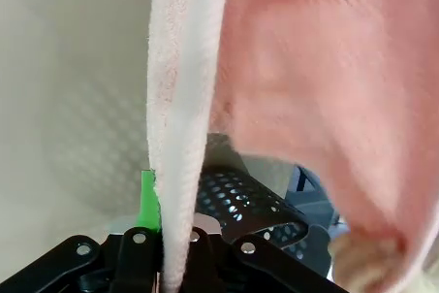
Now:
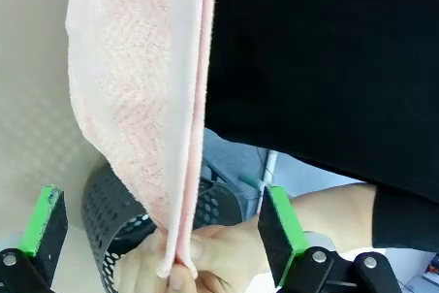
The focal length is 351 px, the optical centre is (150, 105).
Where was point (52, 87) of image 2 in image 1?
[129, 82]
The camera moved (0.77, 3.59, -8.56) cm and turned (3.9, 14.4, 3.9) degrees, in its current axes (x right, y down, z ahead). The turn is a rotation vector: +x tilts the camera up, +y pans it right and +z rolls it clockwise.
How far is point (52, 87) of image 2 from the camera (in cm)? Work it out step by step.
Match in image 1: (129, 82)
Lens distortion: small
Without the rotation = (129, 82) rotated by (-3.9, -14.4, -3.9) degrees = (37, 110)
Disparity in y = 110 - 87 = 23 px
Pixels from centre = 110 - 105 = 5 px
Depth = (focal length * move down - pixels from centre * move ahead) / disparity = (351 * 3.59 - 5 * (-8.56)) / 23 = (1260.09 - (-42.8)) / 23 = 1302.89 / 23 = 56.6 cm
